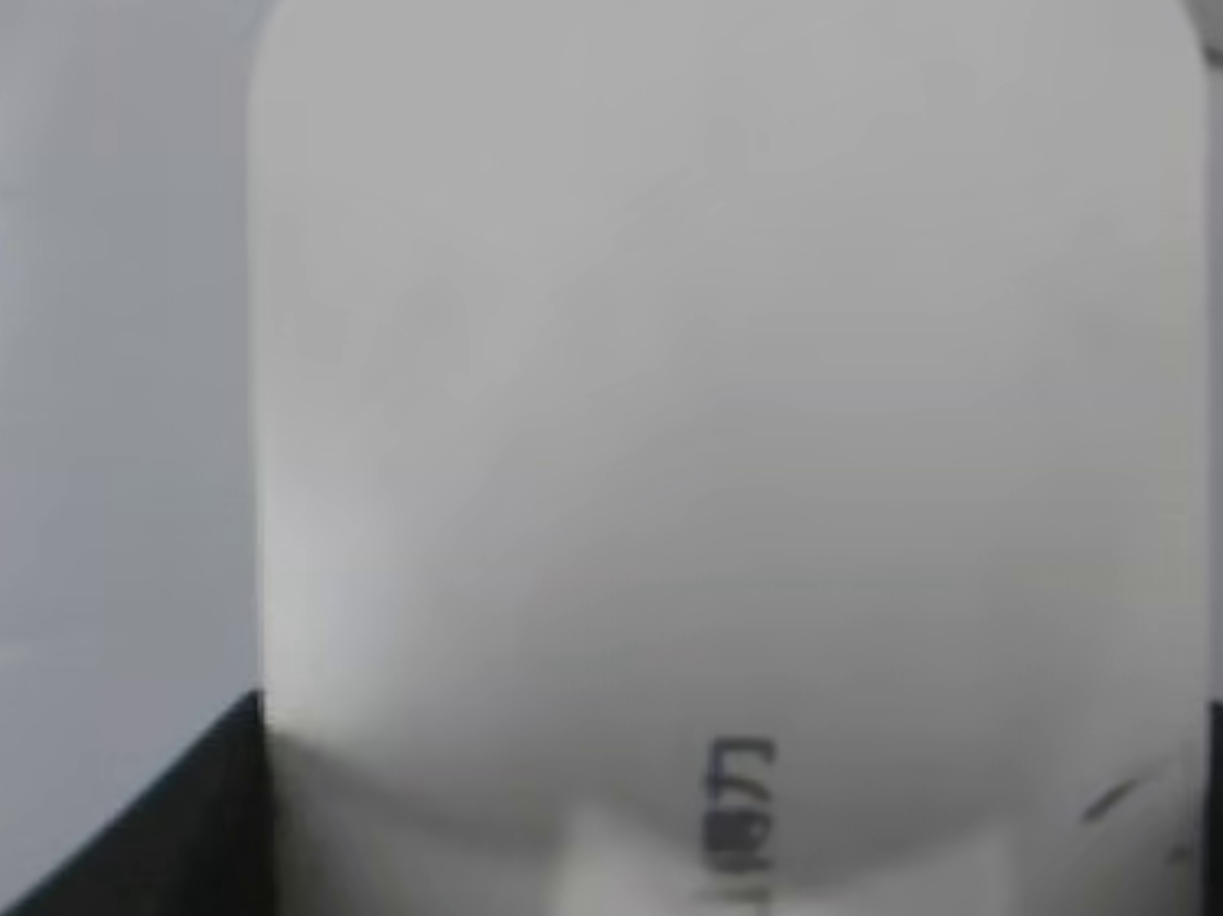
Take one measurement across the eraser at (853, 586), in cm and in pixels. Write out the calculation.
Actual size ≈ 6.0 cm
Opposite edges: (262, 586), (1208, 586)
Size in the image = 1208 - 262 = 946 px
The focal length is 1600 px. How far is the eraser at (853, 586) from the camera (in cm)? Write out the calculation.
Distance from the camera = focal length · actual size / size in the image = 1600 · 6.0 / 946 = 10.1 cm
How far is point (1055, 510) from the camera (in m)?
0.100
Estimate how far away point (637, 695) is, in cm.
10.1
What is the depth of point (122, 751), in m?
0.141
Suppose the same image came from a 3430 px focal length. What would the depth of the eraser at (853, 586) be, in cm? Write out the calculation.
Distance from the camera = focal length · actual size / size in the image = 3430 · 6.0 / 946 = 21.8 cm
